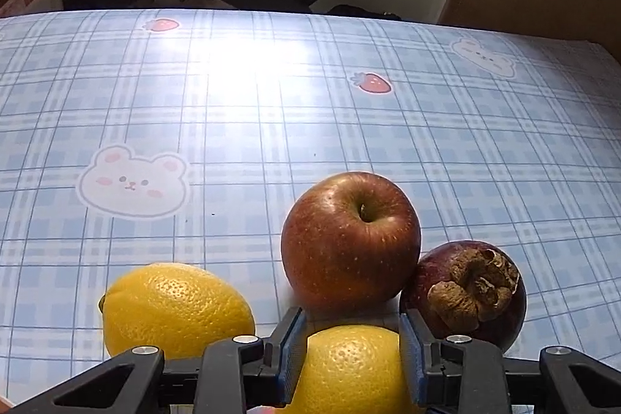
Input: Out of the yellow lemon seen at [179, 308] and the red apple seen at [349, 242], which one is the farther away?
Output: red apple
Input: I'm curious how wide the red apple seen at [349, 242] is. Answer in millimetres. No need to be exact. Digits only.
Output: 61
